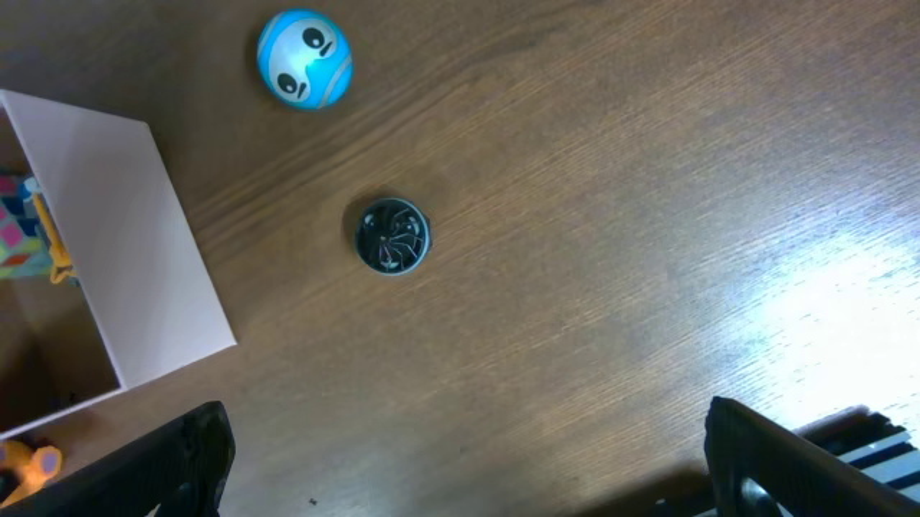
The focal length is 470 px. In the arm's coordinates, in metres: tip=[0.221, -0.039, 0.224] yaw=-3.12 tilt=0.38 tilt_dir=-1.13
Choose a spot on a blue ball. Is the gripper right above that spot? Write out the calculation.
Blue ball: pixel (305, 52)
Where the gripper would land: (512, 278)
Error right in the image ≈ -0.123 m
Error up in the image ≈ 0.142 m
Image right, in the arm's axes = (cos(yaw), sin(yaw)) = (cos(-3.12), sin(-3.12)) = (-1.000, -0.022)
Image up, in the arm's axes = (-sin(yaw), cos(yaw)) = (0.022, -1.000)
Move = error right × image right + error up × image up = -0.123 × (-1.000, -0.022) + 0.142 × (0.022, -1.000) = (0.126, -0.139) m
New position = tip + move = (0.221, -0.039) + (0.126, -0.139) = (0.347, -0.178) m
Distance to move = √(0.126² + (-0.139)²) = 0.188 m
Lined up (within 0.02 m)? 0.188 ≥ 0.02, so no
